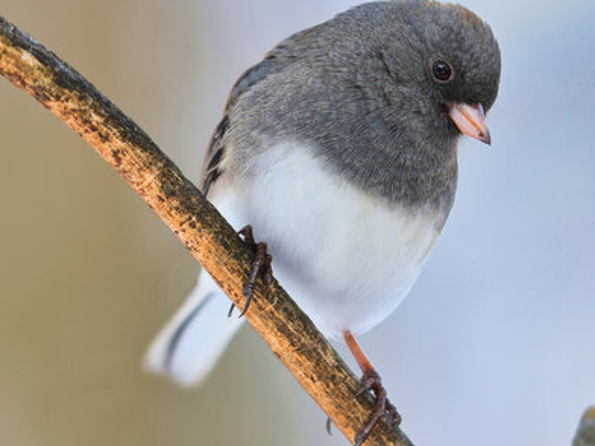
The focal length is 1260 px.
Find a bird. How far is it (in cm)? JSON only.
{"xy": [340, 175], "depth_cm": 29.1}
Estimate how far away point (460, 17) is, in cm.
31.4
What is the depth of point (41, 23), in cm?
40.3
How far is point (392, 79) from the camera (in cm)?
30.9
